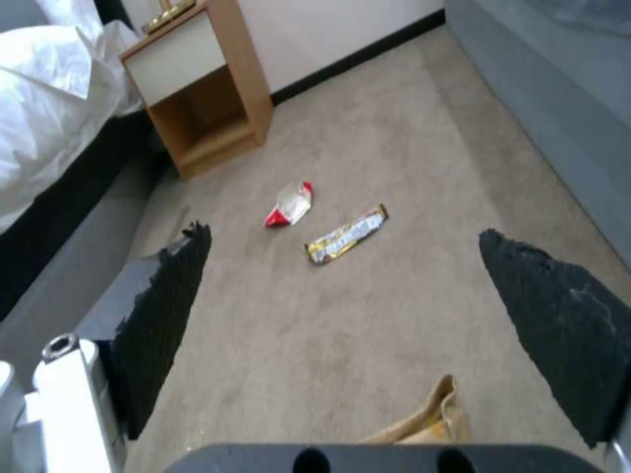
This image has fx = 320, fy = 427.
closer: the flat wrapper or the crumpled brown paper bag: the crumpled brown paper bag
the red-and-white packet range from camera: 90.9cm
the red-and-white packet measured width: 8.5cm
